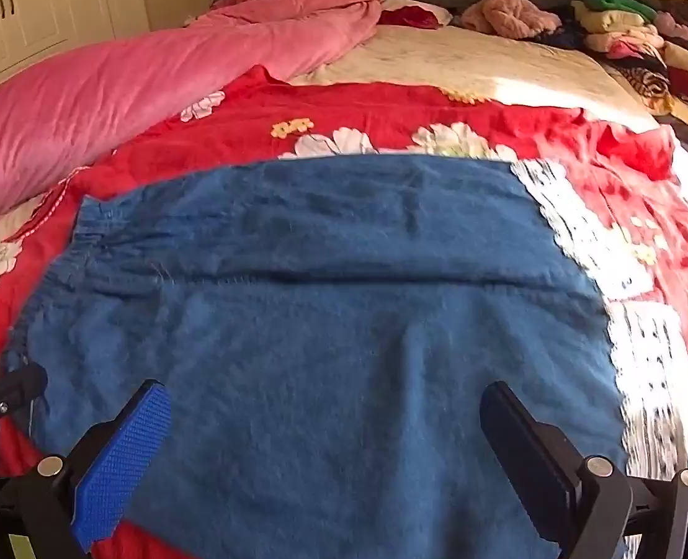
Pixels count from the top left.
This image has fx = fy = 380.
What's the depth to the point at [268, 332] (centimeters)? It's roughly 23.1 centimeters from the lens.
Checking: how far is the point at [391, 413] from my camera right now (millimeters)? It's 192 millimeters away.
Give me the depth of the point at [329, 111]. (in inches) Estimated at 19.2 inches.
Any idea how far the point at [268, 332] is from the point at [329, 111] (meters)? That's roughly 0.367 meters.
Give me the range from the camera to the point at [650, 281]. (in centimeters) I'd estimate 25.6 centimeters.
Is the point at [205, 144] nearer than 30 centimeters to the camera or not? No.
